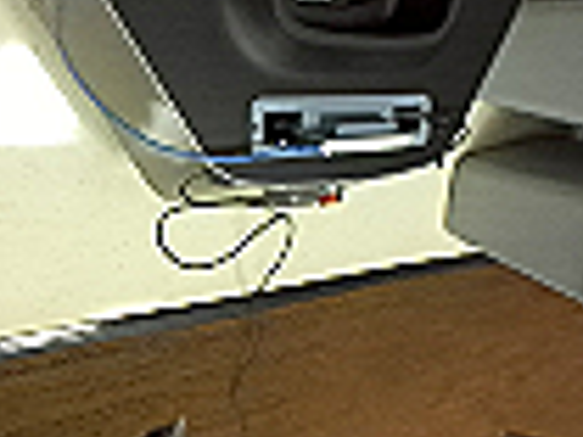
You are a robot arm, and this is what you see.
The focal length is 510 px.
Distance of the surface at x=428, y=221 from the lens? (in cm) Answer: The surface at x=428, y=221 sits about 117.6 cm away.
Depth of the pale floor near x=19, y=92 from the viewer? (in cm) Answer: About 65.5 cm.
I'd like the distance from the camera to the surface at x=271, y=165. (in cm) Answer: Maybe 46.2 cm.
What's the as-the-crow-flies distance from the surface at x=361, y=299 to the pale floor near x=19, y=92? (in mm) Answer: That's roughly 785 mm.
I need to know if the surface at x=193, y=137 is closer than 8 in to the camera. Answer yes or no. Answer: No
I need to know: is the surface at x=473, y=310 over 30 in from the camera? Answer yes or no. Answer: Yes
